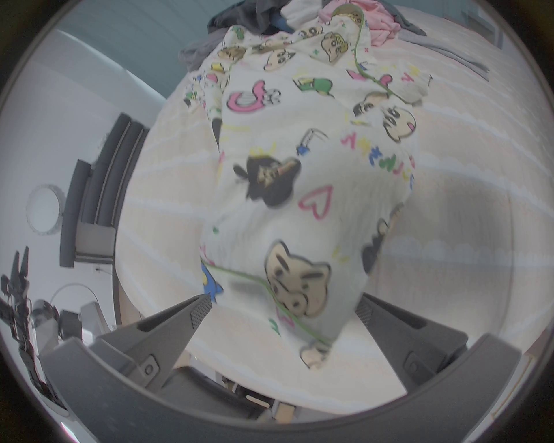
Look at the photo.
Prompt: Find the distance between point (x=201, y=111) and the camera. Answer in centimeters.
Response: Estimated at 23.1 cm.

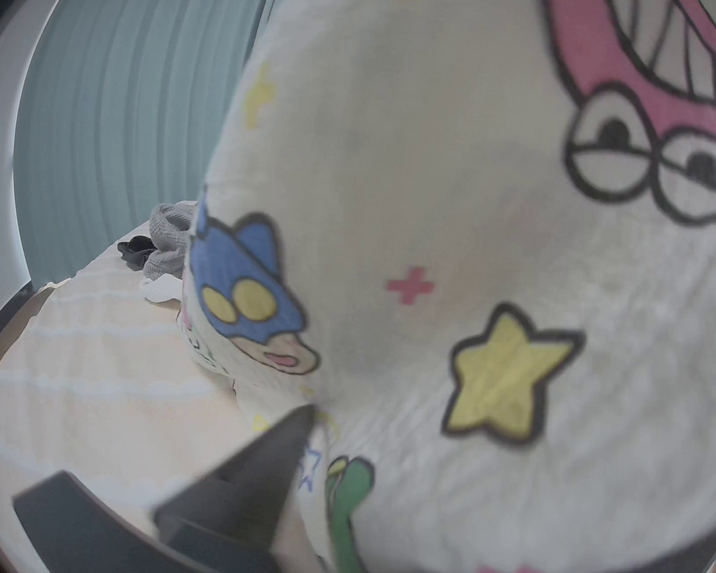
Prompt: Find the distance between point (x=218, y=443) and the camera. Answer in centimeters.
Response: Estimated at 10.8 cm.

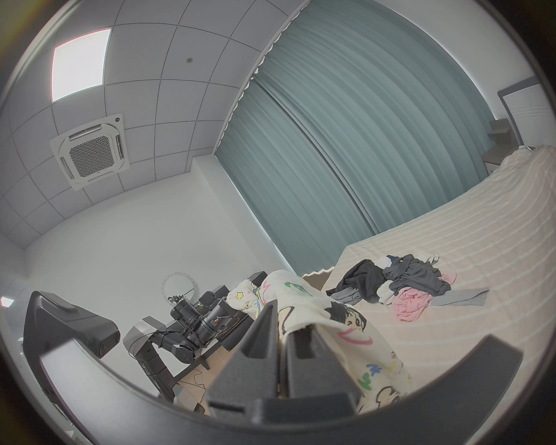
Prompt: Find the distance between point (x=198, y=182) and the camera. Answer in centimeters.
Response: Estimated at 261.7 cm.

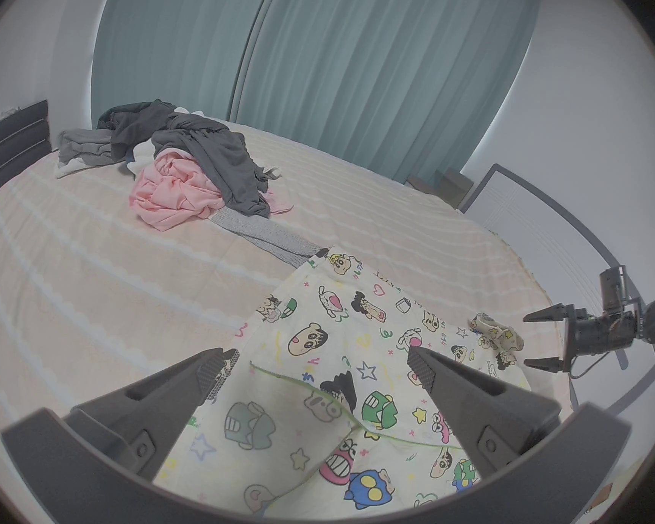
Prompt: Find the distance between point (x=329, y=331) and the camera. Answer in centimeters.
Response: Estimated at 23.8 cm.

